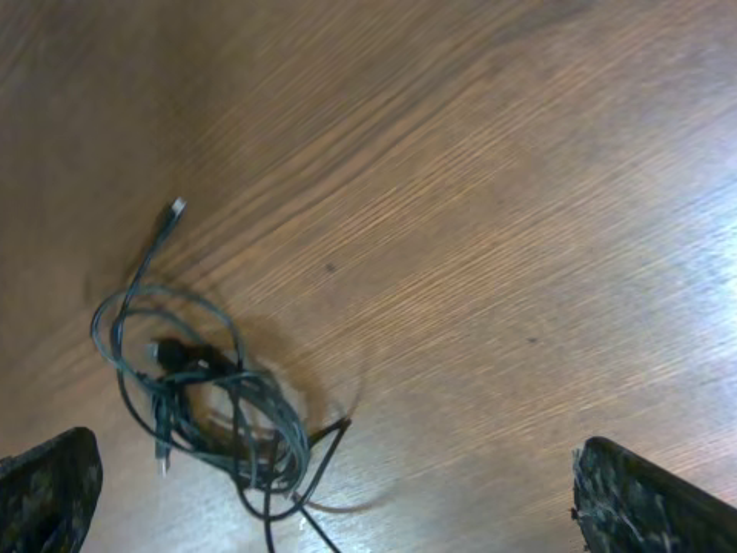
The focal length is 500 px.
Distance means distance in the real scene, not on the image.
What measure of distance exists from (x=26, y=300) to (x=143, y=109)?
0.570 feet

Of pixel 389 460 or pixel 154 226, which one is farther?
pixel 389 460

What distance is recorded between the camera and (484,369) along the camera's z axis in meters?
0.290

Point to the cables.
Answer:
(212, 394)

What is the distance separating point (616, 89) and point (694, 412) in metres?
0.175

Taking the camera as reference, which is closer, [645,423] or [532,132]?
[532,132]

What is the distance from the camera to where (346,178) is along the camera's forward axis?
270 millimetres

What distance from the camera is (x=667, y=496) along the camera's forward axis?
0.072 meters

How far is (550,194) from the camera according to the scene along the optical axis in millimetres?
253

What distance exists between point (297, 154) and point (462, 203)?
0.305 feet

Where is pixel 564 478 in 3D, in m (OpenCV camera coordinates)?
(0.117, 0.121, 0.303)

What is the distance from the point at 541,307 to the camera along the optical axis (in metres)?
0.272

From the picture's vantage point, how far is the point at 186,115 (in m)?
0.276

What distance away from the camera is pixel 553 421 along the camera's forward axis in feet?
0.960

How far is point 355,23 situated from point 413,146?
6.6 centimetres

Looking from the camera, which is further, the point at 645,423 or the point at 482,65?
the point at 645,423

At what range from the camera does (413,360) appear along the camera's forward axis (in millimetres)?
297

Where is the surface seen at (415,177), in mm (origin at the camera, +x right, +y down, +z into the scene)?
(24, -52, 263)
